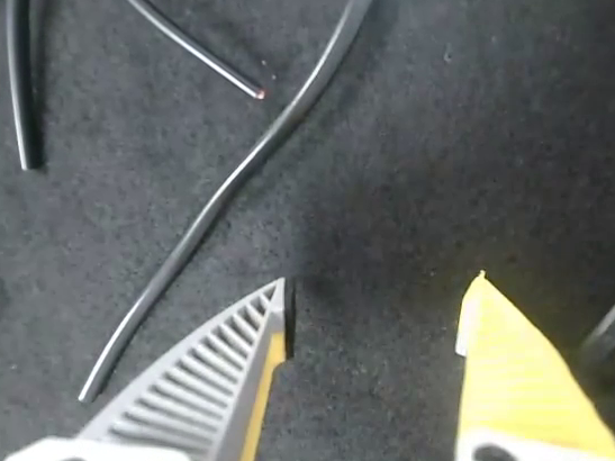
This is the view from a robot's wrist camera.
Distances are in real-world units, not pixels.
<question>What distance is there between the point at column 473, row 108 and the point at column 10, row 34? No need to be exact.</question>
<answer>about 108 mm</answer>
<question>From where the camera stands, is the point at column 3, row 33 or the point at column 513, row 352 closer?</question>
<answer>the point at column 513, row 352</answer>
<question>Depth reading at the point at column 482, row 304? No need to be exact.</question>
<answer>about 111 mm</answer>
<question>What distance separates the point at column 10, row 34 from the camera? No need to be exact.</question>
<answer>about 118 mm</answer>
